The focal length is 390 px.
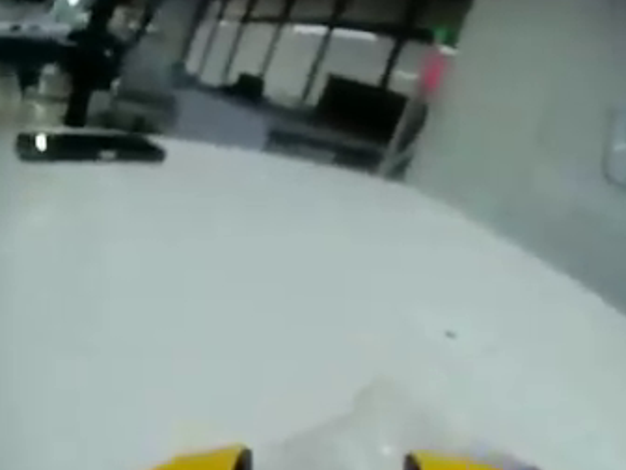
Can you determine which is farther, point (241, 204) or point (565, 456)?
point (241, 204)

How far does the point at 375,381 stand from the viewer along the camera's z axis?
0.186m

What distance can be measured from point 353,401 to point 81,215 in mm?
214

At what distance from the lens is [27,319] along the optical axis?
13.6 cm

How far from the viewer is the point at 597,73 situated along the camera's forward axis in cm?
190.8

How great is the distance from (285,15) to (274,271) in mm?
4642

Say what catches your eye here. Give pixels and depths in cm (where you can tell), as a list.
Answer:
- black phone [86, 146]: 36.1 cm
- white table [68, 312]: 15.2 cm
- clear resealable bag [351, 433]

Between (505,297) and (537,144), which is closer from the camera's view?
(505,297)

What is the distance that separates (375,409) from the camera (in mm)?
166

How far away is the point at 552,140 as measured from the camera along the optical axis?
7.037 ft

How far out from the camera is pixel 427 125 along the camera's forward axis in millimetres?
2593

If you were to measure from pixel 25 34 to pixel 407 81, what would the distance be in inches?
138.31

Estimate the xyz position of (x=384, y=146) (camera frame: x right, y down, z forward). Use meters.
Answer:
(0.486, -0.609, 2.626)

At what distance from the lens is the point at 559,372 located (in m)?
0.264

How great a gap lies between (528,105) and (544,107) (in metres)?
0.115

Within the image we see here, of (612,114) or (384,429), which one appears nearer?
(384,429)

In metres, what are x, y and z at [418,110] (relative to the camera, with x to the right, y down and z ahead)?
(0.715, -0.861, 2.559)

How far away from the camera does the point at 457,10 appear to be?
299.8 cm
